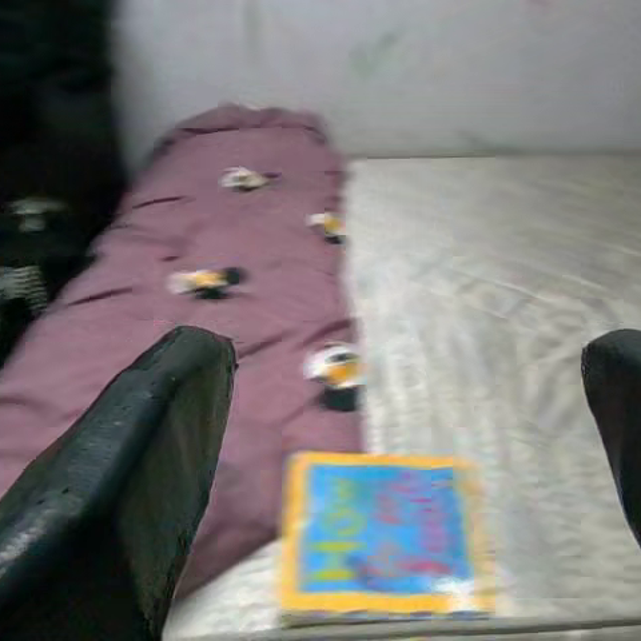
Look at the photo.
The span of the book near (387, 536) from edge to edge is 7.3 inches.
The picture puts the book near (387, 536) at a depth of 19.6 inches.
